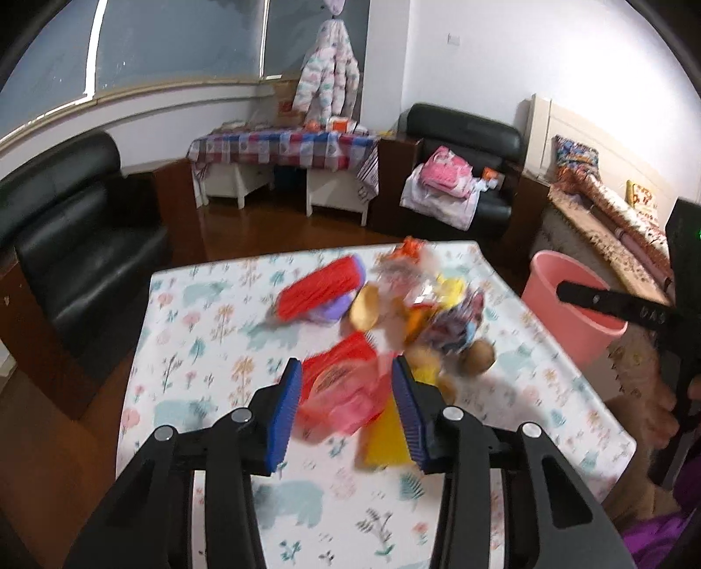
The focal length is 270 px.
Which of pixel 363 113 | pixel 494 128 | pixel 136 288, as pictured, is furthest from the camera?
pixel 363 113

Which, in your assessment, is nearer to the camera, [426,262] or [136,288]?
[426,262]

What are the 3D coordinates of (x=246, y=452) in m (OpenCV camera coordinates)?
(-0.029, 0.044, 0.063)

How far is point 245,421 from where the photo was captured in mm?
71

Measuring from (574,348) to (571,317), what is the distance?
0.196ft

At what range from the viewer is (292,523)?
0.14 m

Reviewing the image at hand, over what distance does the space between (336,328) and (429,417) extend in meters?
0.22

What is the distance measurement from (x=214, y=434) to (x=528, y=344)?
349mm

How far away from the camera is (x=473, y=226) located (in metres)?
1.25

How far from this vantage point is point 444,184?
1.15 meters

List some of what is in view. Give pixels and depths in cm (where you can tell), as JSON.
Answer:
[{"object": "bed", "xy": [614, 210]}, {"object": "floral cloth", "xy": [210, 315], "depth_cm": 28.7}, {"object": "red wrapper", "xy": [338, 385], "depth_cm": 19.6}, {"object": "black sofa", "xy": [79, 245]}, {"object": "yellow wrapper", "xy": [386, 438], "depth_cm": 18.3}, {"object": "checked-cloth table", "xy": [285, 145], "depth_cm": 133.0}]

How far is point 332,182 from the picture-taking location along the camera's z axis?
1471 mm

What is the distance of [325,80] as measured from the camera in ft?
4.04

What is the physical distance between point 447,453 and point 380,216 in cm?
146.7

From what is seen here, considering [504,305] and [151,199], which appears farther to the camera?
[151,199]

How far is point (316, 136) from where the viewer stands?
1.27 meters

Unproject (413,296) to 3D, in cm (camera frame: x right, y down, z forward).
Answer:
(6.7, 0.0, 27.2)

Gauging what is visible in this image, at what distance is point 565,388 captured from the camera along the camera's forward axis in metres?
0.23
